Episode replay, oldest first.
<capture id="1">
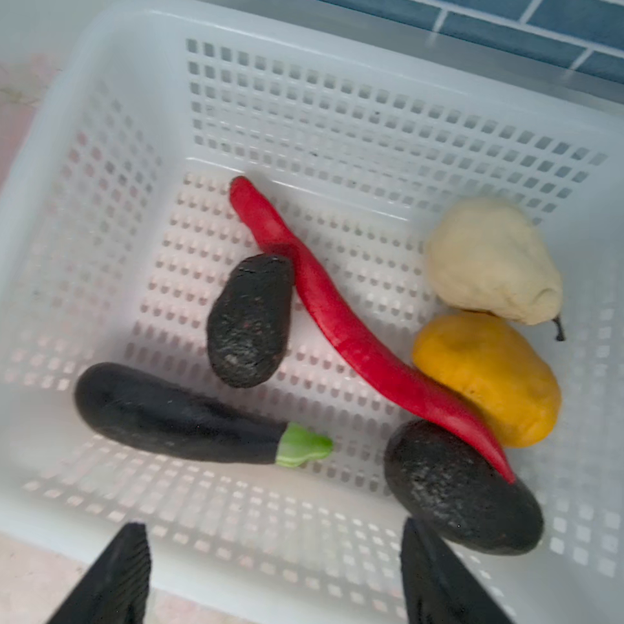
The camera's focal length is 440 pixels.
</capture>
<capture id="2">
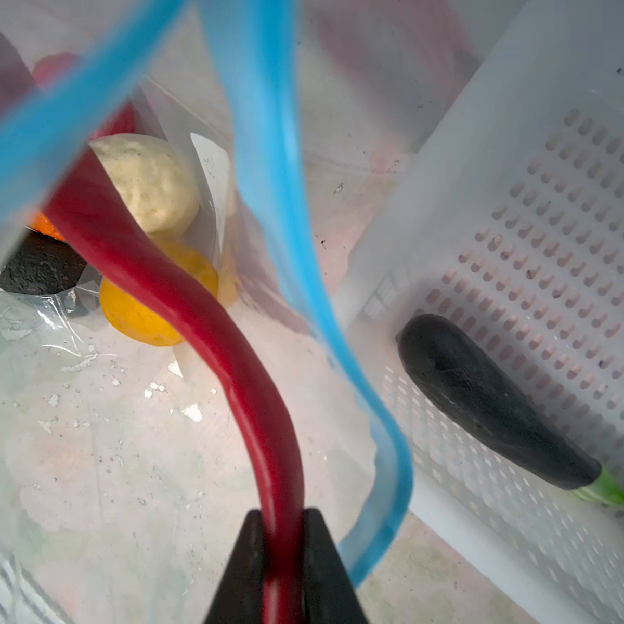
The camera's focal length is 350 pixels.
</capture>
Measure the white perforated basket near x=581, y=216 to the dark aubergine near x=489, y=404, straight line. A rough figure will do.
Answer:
13 centimetres
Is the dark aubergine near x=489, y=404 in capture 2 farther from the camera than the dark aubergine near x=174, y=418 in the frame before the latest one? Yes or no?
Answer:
No
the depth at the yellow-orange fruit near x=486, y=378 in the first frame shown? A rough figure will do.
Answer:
23 centimetres
